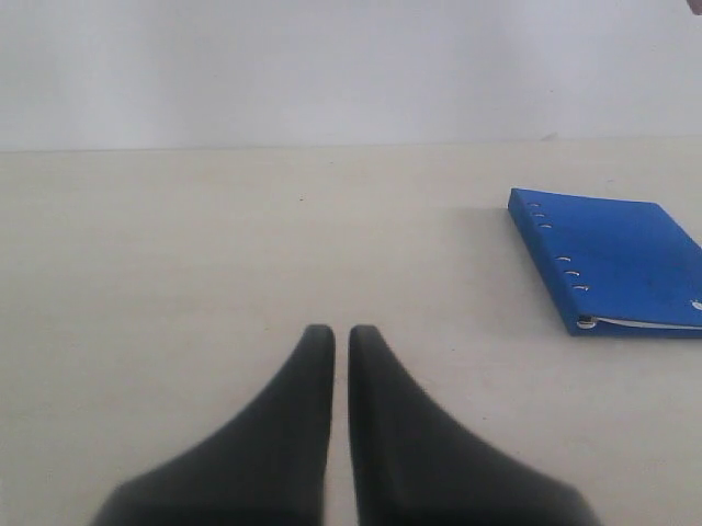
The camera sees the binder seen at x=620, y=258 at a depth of 18.1 in.
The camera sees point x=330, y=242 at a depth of 19.7 in.
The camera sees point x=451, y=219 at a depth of 21.3 in.
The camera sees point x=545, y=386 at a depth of 14.0 in.
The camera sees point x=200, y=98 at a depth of 25.6 in.
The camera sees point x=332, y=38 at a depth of 24.8 in.
